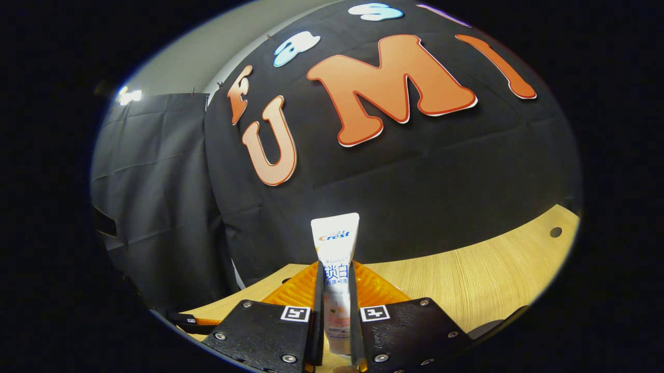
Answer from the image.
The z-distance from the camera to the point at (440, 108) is 9.4 in.
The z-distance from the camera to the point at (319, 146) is 15.9 in.
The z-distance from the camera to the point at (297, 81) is 14.8 in.
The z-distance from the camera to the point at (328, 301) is 4.1 in.
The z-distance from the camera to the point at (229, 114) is 23.1 in.
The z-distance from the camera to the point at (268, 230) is 23.2 in.
